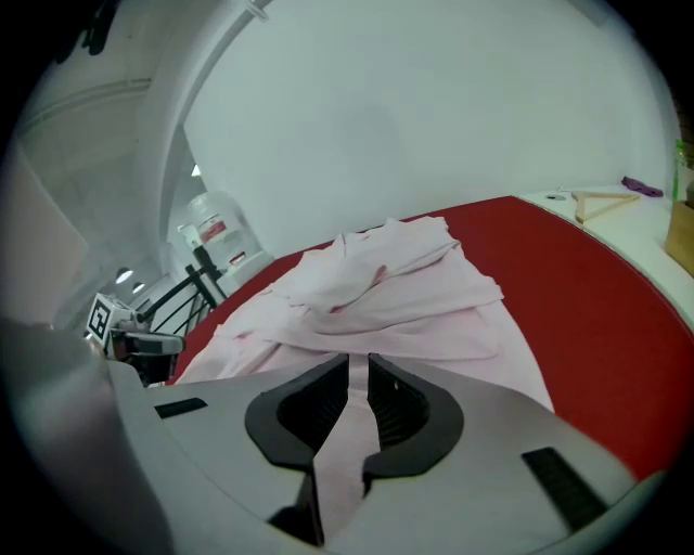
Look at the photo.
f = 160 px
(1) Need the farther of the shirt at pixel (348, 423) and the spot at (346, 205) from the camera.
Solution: the spot at (346, 205)
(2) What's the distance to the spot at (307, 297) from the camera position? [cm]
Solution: about 29.3 centimeters
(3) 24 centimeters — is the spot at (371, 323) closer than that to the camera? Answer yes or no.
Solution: yes
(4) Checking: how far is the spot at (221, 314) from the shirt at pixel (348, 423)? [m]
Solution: about 0.624 meters
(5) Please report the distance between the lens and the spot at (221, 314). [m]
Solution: about 0.497 meters
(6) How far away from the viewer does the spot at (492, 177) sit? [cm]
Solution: about 38.8 centimeters
